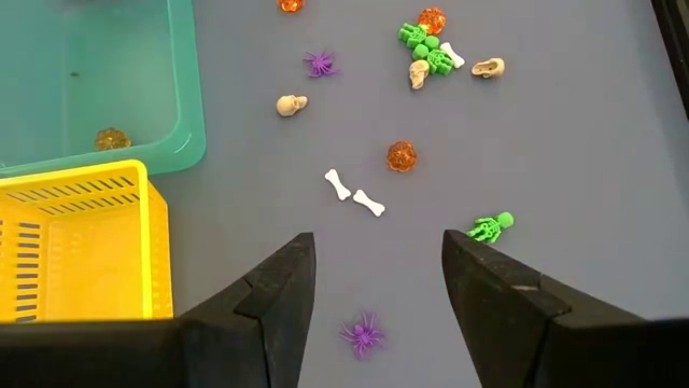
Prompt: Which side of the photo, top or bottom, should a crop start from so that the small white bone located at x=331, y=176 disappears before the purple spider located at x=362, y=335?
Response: top

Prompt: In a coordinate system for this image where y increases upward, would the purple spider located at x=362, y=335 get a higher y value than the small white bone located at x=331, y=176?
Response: no

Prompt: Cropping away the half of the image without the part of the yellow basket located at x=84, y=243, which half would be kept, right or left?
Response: left

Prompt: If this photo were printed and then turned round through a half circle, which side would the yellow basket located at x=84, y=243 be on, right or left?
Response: right

